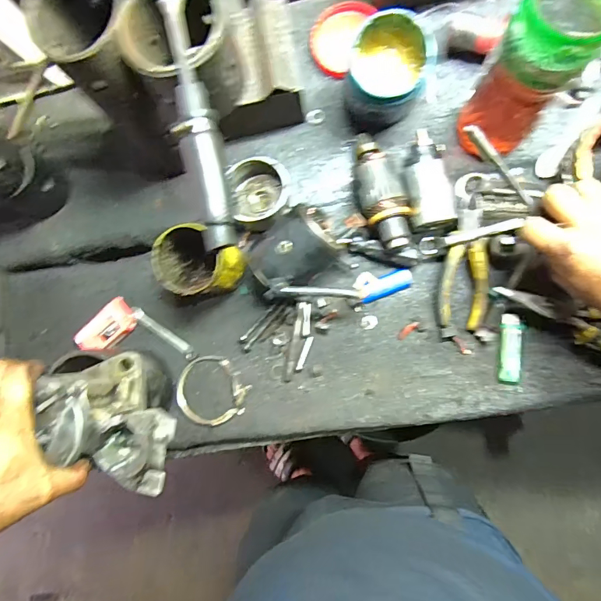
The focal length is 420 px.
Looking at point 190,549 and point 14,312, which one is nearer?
point 14,312

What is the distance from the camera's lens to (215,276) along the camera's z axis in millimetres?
443

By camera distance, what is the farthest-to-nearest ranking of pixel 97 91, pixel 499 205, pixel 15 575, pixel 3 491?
1. pixel 15 575
2. pixel 499 205
3. pixel 97 91
4. pixel 3 491

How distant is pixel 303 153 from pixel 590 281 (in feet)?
1.137

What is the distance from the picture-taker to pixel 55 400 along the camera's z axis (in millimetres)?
350

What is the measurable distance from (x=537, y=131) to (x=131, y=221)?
1.746 feet

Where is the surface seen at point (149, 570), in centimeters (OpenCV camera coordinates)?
(-43.7, 78.3, 119.4)

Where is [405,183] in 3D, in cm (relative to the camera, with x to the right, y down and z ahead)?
(12.2, -13.6, 49.3)

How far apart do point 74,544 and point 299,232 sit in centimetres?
123.6

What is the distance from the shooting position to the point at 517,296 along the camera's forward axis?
0.462m

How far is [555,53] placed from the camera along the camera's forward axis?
337 millimetres

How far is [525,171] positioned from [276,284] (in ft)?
1.096

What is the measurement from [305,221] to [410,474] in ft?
1.224

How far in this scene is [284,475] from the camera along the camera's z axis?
1164 millimetres

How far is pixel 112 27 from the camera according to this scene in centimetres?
34.0

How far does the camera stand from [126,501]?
1.190 metres

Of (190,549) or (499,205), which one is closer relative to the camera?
(499,205)

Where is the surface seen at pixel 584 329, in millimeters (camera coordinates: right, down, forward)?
(305, 31, 458)

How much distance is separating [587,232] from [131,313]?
50.9 centimetres

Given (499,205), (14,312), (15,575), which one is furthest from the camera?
(15,575)

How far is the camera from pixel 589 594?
1.109m

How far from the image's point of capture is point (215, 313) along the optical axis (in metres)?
0.552

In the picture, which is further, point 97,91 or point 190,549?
point 190,549
